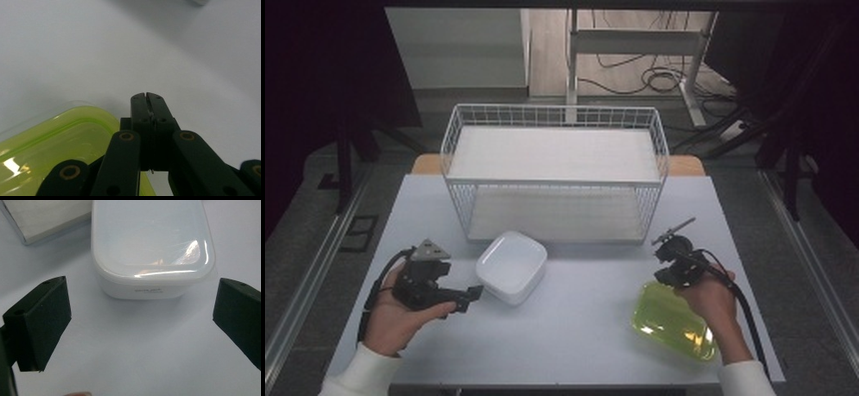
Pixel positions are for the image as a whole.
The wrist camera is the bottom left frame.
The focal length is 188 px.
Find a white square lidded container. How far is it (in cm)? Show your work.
Position in the image: (152, 249)
Edges: (91, 244), (212, 244)
Apparent size = 212 − 91 = 121 px
Physical size ≈ 11.2 cm
Depth = focal length × physical size / apparent size = 188 × 11.2 / 121 = 17.4 cm
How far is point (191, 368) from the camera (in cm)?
19.3
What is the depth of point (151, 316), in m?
0.209
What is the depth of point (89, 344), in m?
0.191
